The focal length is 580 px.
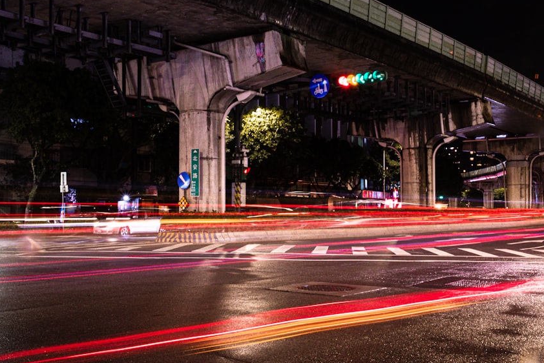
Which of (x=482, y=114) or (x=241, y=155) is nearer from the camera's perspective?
(x=241, y=155)

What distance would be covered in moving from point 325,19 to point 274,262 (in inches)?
603

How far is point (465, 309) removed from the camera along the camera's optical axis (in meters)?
8.72

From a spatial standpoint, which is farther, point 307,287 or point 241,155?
point 241,155

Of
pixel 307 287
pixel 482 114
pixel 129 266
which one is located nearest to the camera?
pixel 307 287

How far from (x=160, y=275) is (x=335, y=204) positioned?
42.0 meters

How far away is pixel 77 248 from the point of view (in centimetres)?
1991

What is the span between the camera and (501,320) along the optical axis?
7.90 meters

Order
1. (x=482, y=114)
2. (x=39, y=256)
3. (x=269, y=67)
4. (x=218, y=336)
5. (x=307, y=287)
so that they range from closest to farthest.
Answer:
1. (x=218, y=336)
2. (x=307, y=287)
3. (x=39, y=256)
4. (x=269, y=67)
5. (x=482, y=114)

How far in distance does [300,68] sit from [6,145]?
3413 cm

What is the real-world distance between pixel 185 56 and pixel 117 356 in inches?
992

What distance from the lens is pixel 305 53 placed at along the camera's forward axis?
29.1 metres

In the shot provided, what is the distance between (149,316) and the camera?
26.2 ft

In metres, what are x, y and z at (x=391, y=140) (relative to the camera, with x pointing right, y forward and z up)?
(11.09, 53.93, 3.82)

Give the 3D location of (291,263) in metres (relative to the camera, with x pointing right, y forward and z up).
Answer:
(0.52, 15.31, -2.16)

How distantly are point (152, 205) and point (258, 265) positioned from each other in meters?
29.0

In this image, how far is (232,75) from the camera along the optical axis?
28164 mm

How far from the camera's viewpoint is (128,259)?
1599 cm

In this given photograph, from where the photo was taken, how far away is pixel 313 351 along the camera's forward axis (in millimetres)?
6220

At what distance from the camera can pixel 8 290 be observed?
10.2 metres

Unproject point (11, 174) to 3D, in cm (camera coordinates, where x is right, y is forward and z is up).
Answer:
(-2145, 4768, 56)

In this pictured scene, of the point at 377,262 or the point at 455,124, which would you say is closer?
the point at 377,262

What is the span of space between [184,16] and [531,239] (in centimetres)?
1785
